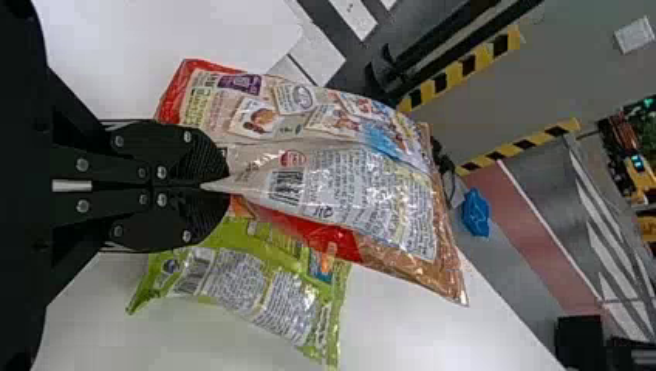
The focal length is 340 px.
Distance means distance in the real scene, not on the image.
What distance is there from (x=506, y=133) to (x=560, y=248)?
92.48 inches

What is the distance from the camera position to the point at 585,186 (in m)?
6.153

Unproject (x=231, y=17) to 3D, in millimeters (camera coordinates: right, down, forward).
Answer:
(-125, -204, 410)

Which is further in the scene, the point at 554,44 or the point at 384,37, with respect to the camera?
the point at 384,37

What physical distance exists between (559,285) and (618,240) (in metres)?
4.369

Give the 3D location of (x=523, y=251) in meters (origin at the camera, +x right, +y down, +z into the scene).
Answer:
(1.651, 0.583, 2.896)

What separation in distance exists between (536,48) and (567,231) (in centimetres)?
324.4

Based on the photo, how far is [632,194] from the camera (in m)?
8.027

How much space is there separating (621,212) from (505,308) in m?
9.367

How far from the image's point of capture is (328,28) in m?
2.033

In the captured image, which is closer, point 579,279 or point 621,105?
point 621,105

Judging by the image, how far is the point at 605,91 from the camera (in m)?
1.771

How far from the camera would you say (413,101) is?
2229mm

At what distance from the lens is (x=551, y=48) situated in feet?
5.742

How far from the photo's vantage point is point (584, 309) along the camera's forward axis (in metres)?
3.414

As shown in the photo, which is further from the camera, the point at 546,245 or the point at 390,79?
the point at 546,245

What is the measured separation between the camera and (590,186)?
6476 mm

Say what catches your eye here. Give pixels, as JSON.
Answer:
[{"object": "green bag", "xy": [256, 285]}, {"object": "red-edged bag", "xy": [348, 186]}]
